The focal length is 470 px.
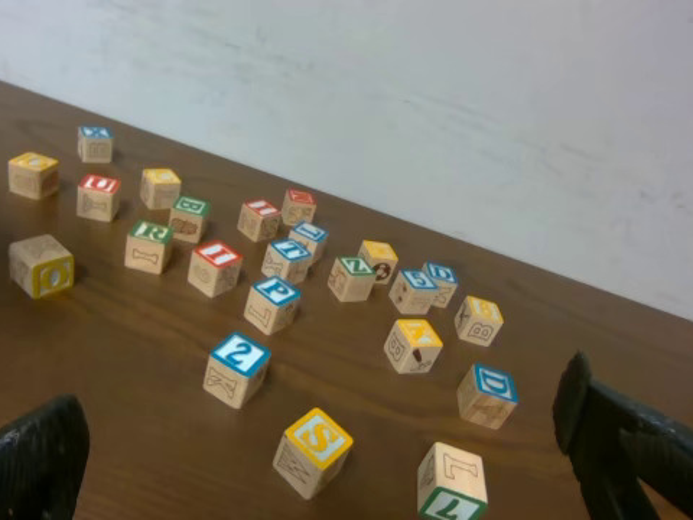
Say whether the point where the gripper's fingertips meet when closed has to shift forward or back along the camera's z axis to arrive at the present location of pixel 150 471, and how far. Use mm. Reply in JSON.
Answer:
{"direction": "forward", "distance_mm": 145}

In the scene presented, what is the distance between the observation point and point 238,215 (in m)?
0.50

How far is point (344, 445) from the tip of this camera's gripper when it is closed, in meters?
0.17

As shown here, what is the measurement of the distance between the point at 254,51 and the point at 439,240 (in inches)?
12.71

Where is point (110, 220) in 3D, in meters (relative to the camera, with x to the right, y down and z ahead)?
(-0.216, -0.036, 0.412)

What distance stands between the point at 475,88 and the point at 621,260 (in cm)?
28.4

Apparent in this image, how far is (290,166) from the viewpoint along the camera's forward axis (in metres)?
0.61

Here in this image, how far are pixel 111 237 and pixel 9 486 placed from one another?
366 mm

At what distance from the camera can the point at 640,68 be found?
504mm

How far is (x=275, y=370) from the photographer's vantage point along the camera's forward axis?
0.33 meters

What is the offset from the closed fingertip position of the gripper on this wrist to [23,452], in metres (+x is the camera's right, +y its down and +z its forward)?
(-0.043, -0.004, -0.026)

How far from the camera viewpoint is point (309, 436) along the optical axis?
0.26m

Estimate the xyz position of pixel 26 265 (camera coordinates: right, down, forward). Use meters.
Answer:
(-0.212, 0.003, 0.294)

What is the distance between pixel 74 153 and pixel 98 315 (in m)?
0.27

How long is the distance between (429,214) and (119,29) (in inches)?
17.80

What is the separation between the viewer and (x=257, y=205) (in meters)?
0.46

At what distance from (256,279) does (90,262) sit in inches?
5.35

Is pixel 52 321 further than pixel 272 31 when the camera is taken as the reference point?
No

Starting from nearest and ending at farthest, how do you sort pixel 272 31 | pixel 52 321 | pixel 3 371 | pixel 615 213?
1. pixel 3 371
2. pixel 52 321
3. pixel 272 31
4. pixel 615 213

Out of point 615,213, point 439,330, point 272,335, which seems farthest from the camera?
point 615,213

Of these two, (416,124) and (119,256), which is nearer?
(119,256)

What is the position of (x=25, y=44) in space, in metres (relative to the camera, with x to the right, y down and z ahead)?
(-0.422, -0.284, 0.580)

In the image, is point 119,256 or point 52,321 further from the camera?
point 119,256

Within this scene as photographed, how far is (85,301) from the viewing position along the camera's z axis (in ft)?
1.06

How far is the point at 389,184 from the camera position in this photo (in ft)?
1.97

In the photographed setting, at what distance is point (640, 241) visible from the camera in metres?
0.59

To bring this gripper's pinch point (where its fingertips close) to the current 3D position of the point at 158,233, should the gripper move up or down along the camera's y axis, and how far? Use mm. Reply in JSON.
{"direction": "up", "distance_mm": 56}
